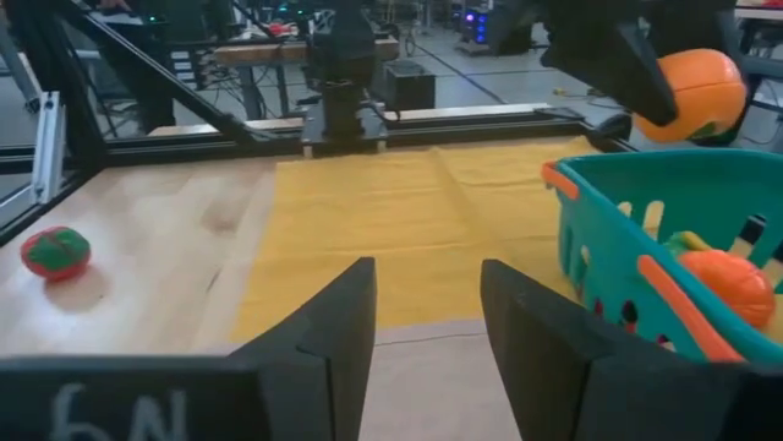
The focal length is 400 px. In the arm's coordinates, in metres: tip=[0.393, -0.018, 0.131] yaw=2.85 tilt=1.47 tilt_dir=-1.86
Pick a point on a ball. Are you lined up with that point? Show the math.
Ball: pixel (702, 74)
Spot straight below the gripper: below the picture
Offset right in the picture ≈ 0.168 m
Offset up in the picture ≈ 0.146 m
Picture right, in the arm's axes = (cos(yaw), sin(yaw)) = (cos(2.85), sin(2.85)) = (-0.958, 0.287)
Picture up, in the arm's axes = (-sin(yaw), cos(yaw)) = (-0.287, -0.958)
Move = offset right * picture right + offset up * picture up = 0.168 * (-0.958, 0.287) + 0.146 * (-0.287, -0.958) = (-0.203, -0.092) m
New position = tip + move = (0.393, -0.018) + (-0.203, -0.092) = (0.190, -0.110) m
Distance to move = sqrt((-0.203)^2 + (-0.092)^2) = 0.223 m
Lined up (within 0.02 m)? 0.223 >= 0.02, so no
